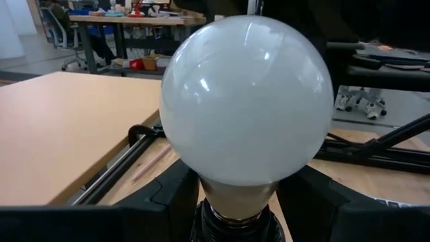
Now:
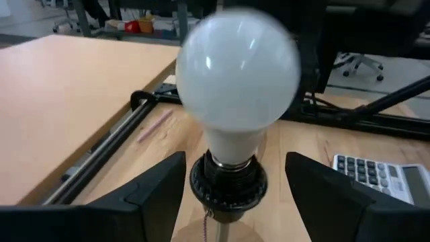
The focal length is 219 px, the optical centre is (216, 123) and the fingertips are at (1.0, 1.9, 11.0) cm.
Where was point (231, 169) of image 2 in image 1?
[237, 226]
